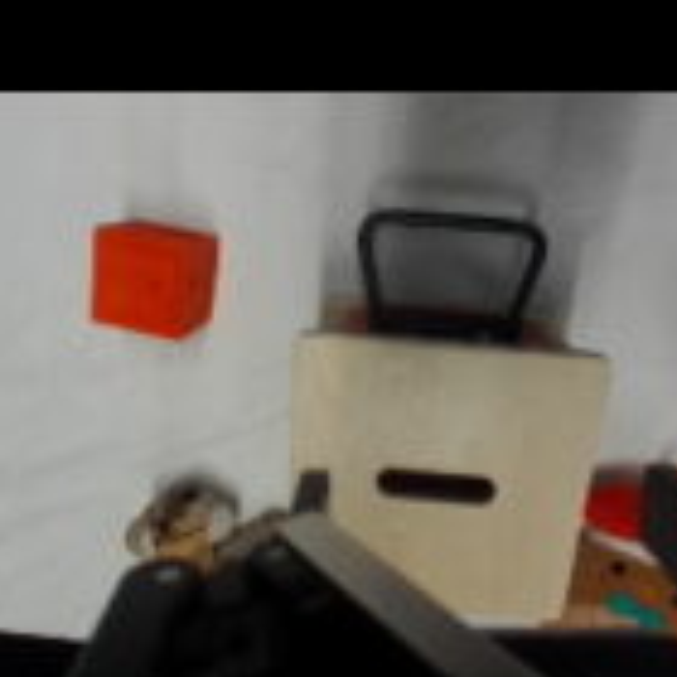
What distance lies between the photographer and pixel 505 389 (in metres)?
0.284

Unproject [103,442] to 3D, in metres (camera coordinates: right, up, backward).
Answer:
(-0.175, -0.079, -0.441)

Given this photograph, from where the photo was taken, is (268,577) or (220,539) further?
(220,539)

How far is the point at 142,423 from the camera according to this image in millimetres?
433

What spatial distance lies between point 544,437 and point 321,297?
0.176 meters

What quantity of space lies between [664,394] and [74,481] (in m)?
0.436

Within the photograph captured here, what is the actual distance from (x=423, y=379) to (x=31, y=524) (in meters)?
0.361

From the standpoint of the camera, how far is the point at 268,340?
16.05 inches

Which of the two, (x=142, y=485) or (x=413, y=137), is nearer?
(x=413, y=137)

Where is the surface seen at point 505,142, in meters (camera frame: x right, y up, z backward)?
(0.101, 0.117, -0.362)

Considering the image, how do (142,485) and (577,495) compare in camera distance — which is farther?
(142,485)

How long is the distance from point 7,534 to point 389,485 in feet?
1.119

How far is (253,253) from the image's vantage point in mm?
395

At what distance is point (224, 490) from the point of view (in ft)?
1.441

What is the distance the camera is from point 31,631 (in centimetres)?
49.2

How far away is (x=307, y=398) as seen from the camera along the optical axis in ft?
0.976

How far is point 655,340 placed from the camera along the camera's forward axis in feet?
1.241

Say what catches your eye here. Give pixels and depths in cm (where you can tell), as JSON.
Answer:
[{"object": "small red block", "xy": [152, 278], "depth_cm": 35.5}, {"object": "pale wooden cube box", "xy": [452, 423], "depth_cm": 29.1}, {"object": "thin dark wire handle", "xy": [452, 273]}]
